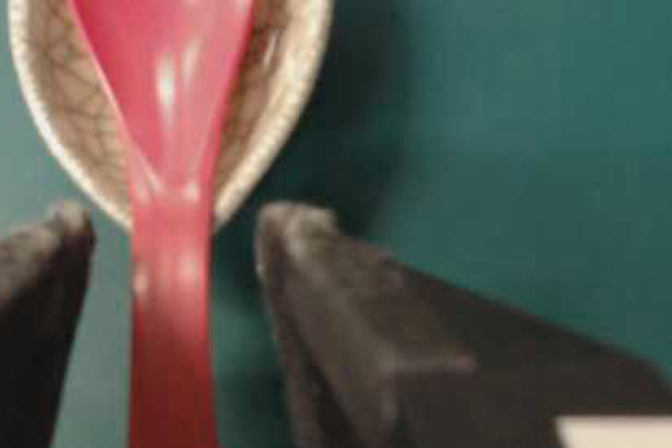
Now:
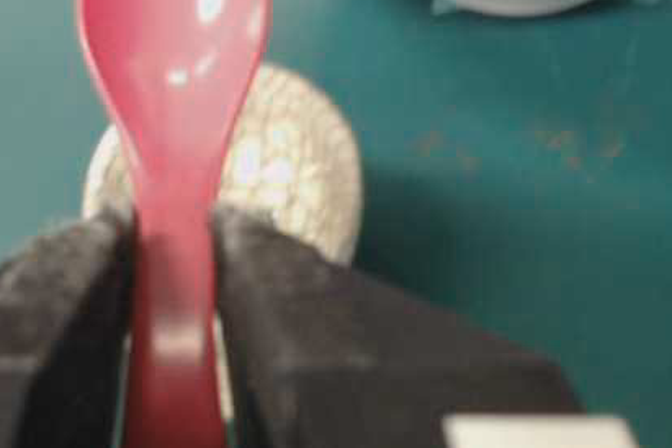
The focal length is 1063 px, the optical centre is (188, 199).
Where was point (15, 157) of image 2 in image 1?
out of view
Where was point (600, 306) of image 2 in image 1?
[606, 97]
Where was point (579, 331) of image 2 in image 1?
[582, 127]
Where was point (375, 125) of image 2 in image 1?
out of view
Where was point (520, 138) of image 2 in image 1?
out of view
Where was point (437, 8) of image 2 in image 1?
out of view
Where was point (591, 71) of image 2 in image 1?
out of view
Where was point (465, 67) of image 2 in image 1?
out of view
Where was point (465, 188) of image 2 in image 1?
out of view
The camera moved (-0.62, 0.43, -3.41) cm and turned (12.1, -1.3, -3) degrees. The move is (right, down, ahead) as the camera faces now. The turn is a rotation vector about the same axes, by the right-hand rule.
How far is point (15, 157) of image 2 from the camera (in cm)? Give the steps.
Match in image 1: out of view, so can't triangulate
Estimated depth ≈ 30.0 cm
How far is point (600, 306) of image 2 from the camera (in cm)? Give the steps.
Match in image 1: (606, 97)
Lens distortion: small
Corrected for the turn = (606, 97) rotated by (-12.1, 1.3, 3) degrees = (635, 345)
Parallax in y = 345 - 306 = 39 px
Pixels from centre = 345 - 199 = 146 px
Depth = (focal length × move down - pixels from centre × move ahead) / parallax = (1063 × 0.43 - 146 × (-3.41)) / 39 = (457.09 - (-497.86)) / 39 = 954.95 / 39 = 24.5 cm
